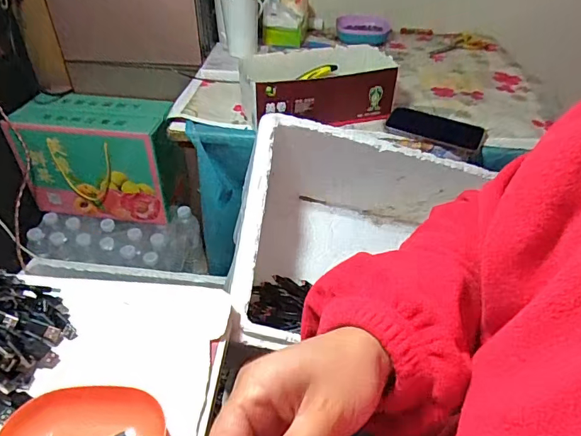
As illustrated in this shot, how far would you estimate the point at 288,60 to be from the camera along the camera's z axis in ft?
2.65

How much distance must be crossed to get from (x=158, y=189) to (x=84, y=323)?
55.6 cm

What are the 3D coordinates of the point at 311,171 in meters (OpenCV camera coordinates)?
(0.036, -0.080, 0.768)

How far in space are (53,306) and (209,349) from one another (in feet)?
0.59

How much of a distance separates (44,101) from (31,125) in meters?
0.11

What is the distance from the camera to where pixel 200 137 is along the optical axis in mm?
776

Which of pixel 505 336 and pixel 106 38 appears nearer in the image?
pixel 505 336

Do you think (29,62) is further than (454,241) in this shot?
Yes

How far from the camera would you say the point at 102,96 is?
101.3cm

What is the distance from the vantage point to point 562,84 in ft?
3.08

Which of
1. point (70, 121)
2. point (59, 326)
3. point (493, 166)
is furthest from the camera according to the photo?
point (70, 121)

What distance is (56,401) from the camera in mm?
387

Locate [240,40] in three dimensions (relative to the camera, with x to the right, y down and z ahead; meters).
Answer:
(-0.113, -0.405, 1.031)

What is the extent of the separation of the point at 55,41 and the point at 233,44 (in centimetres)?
38.1

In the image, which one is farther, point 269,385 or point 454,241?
point 454,241

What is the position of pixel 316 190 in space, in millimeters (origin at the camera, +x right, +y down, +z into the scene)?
(47, -50, 816)

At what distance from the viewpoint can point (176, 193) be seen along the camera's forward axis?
1.05 meters

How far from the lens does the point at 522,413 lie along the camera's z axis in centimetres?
21.6

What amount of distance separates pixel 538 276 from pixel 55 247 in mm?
1011

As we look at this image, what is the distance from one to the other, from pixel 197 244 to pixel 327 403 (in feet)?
3.14

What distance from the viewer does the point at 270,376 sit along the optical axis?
23.6 centimetres

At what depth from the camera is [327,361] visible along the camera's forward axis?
0.808 feet

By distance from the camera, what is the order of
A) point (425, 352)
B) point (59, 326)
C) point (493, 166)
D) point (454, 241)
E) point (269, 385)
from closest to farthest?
point (269, 385) < point (425, 352) < point (454, 241) < point (59, 326) < point (493, 166)
